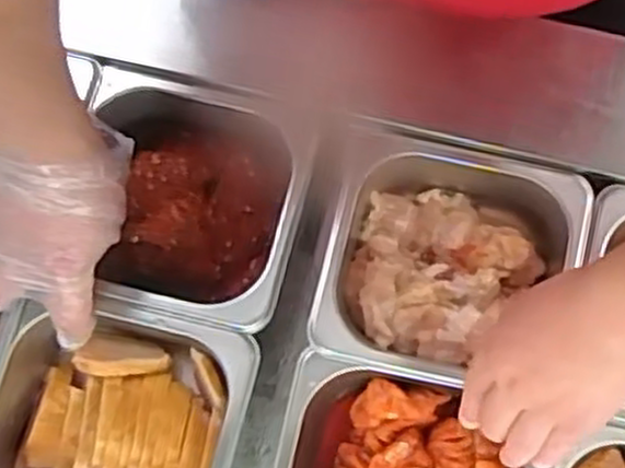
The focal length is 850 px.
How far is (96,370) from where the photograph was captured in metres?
0.623

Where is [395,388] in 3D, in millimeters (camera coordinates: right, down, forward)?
(58, 107, 589)

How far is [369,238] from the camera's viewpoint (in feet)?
2.045

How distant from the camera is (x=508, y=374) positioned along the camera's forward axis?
1.620 ft

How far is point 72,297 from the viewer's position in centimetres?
57.0

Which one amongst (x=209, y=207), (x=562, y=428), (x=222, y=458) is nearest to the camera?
(x=562, y=428)

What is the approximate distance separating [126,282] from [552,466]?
32.2cm

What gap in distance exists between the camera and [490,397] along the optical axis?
1.708 ft

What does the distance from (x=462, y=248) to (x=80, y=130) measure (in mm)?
277

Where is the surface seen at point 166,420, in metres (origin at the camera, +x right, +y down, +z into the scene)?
(-0.100, 0.129, 0.609)

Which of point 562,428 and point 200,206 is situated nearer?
point 562,428

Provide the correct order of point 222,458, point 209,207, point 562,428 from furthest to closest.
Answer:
1. point 209,207
2. point 222,458
3. point 562,428

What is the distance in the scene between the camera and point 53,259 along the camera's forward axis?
551 mm

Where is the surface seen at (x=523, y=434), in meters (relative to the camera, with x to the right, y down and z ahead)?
(0.129, 0.123, 0.512)

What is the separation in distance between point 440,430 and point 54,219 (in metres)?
0.291

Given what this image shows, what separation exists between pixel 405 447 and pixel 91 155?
282mm

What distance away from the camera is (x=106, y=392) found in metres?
0.621

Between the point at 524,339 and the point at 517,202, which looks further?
the point at 517,202

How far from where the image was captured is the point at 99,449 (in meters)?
0.596

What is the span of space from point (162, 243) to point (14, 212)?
0.107 metres

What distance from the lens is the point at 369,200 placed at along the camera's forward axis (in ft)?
2.055

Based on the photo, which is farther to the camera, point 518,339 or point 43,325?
point 43,325

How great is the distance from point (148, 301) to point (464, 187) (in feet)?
0.797
